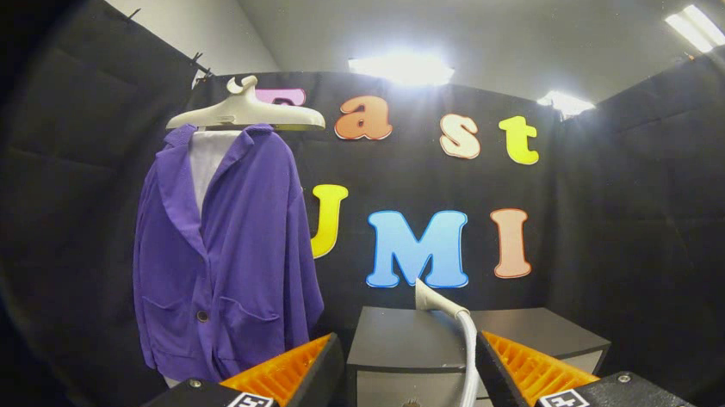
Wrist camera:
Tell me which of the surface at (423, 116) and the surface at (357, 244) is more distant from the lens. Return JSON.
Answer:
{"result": "surface at (423, 116)"}
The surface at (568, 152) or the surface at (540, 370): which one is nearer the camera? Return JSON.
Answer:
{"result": "surface at (540, 370)"}
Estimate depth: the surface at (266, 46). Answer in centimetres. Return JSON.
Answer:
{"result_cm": 273.2}
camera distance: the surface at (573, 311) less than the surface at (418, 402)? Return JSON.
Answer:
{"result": false}
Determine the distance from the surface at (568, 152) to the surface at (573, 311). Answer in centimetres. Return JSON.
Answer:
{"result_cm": 80.5}
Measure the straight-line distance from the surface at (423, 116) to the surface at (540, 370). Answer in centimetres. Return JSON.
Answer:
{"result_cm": 118.0}
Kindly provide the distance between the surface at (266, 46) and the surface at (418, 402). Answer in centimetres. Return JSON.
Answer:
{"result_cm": 370.6}
